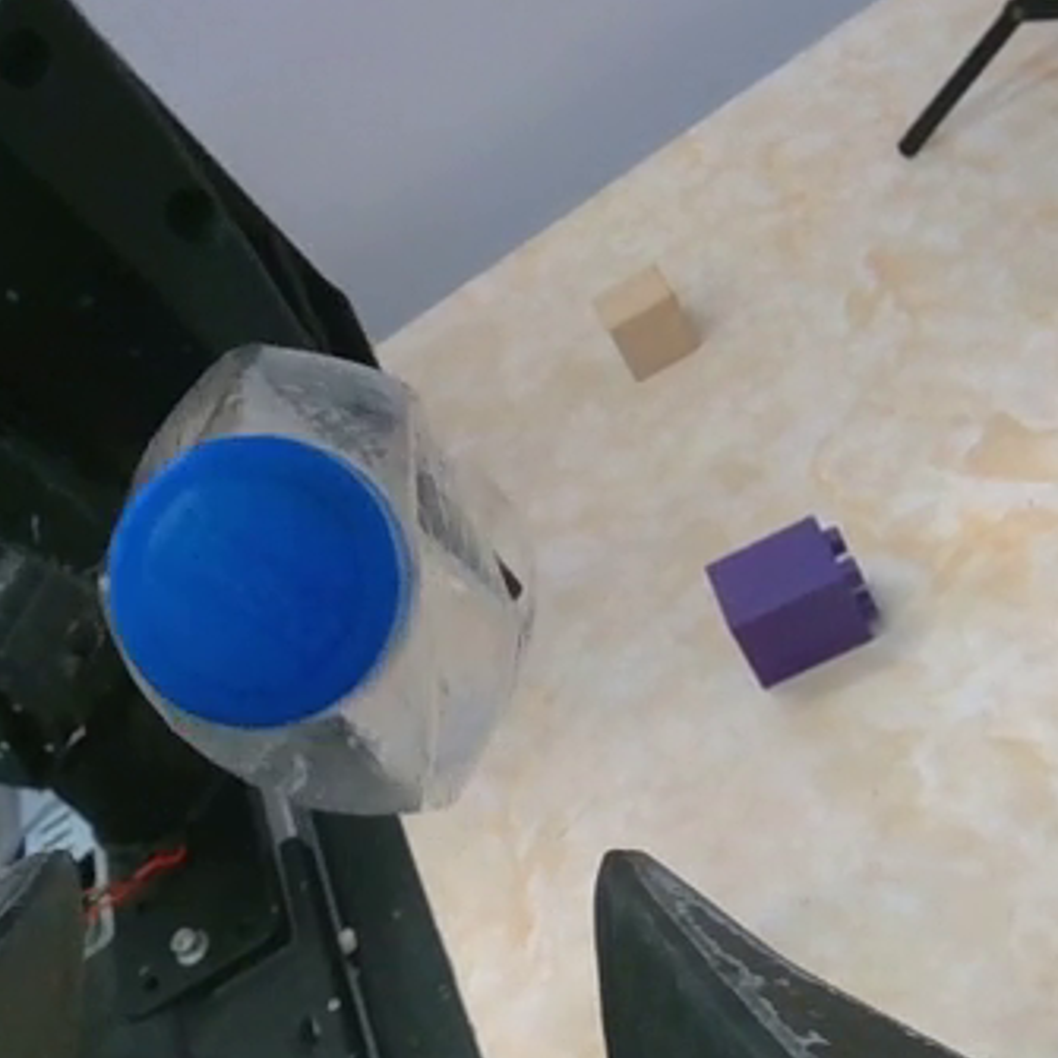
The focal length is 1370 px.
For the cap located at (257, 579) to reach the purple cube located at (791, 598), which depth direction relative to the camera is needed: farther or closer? farther
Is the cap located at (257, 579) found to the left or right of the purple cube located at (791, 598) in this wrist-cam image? left
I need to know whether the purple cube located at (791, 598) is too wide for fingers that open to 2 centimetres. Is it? yes
